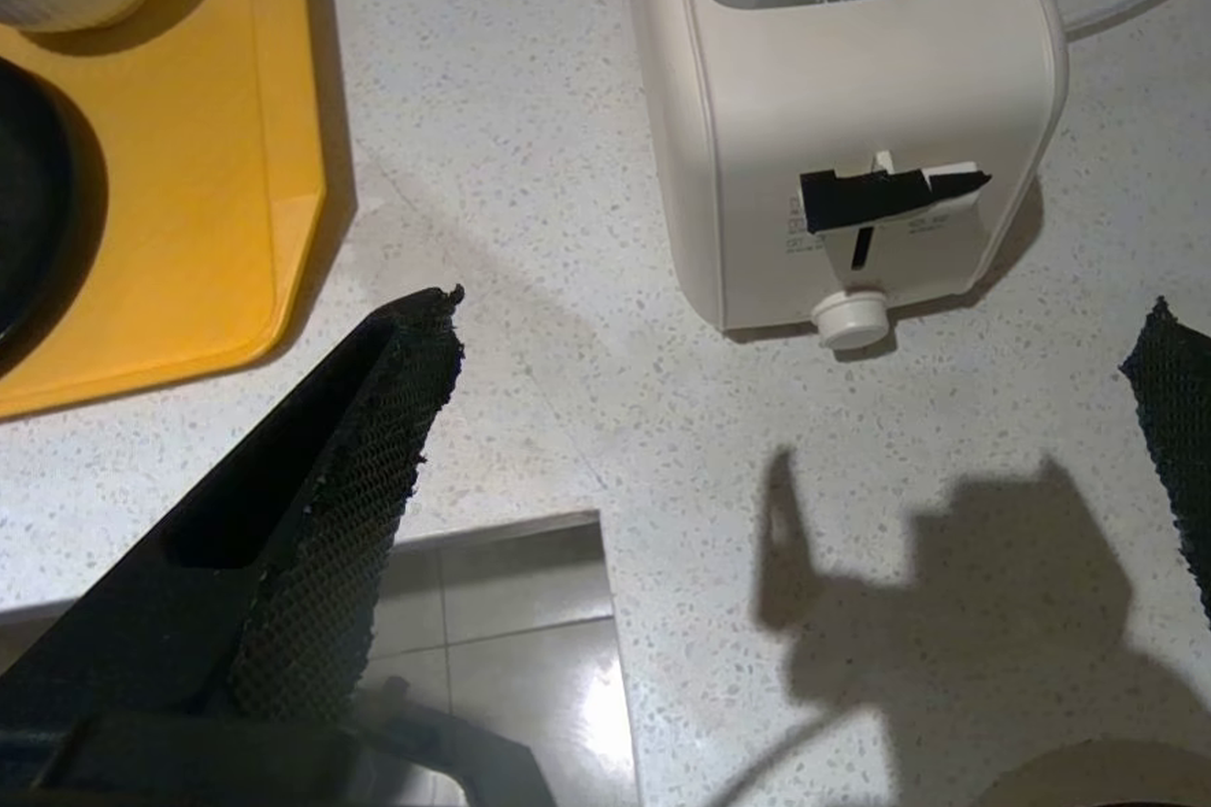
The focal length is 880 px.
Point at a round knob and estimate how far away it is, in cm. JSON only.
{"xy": [851, 319], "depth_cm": 35.6}
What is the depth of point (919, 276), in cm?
35.6
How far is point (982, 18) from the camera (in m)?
0.265
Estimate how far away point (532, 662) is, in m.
1.177
